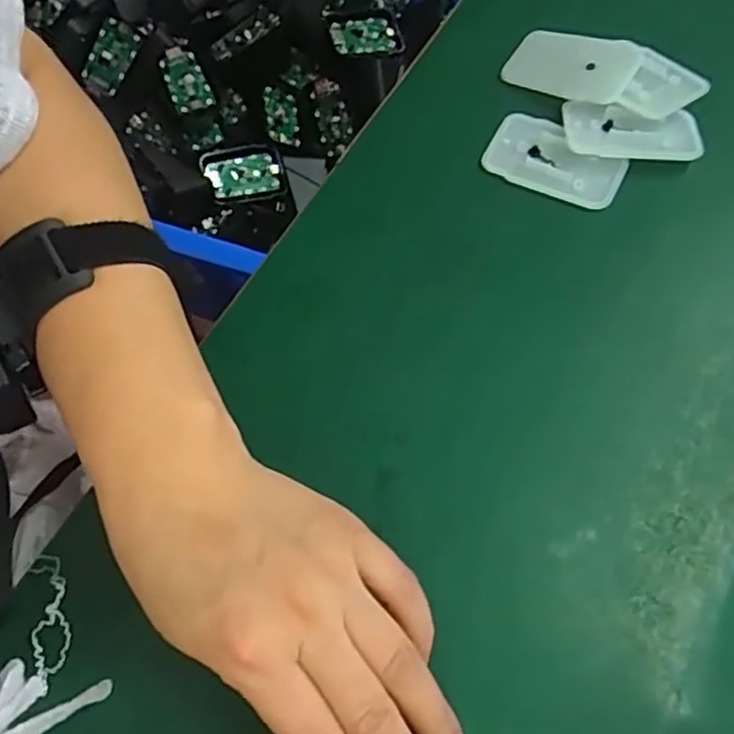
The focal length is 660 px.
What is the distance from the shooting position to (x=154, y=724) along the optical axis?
28.0cm

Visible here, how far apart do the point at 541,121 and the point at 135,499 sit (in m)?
0.273

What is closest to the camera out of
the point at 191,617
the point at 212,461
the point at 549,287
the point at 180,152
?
the point at 191,617

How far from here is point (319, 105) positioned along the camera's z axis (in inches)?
22.33

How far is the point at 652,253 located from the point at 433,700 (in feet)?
0.735

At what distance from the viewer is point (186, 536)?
0.217m

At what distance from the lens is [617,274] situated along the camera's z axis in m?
0.322

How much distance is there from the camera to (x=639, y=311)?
31.8cm

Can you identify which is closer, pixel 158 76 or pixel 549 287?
pixel 549 287

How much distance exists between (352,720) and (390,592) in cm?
4.2

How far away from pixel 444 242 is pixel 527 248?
0.043 metres

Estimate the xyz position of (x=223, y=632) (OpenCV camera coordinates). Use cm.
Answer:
(-4.4, 8.2, 20.3)

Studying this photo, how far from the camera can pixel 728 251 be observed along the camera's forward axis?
1.013 feet

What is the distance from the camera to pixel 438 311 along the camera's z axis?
1.126ft

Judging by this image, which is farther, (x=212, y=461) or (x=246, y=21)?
(x=246, y=21)

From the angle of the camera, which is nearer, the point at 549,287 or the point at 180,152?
the point at 549,287

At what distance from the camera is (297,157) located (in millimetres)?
551

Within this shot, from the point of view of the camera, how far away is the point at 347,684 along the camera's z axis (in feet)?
0.683

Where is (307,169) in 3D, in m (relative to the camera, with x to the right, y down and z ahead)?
(-0.050, -0.166, 0.552)

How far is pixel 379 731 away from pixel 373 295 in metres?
0.204

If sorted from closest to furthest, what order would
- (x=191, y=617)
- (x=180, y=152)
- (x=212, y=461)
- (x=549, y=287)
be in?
(x=191, y=617) → (x=212, y=461) → (x=549, y=287) → (x=180, y=152)

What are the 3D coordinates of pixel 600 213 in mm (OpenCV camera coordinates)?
(116, -76, 326)

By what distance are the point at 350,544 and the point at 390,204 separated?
0.187 meters
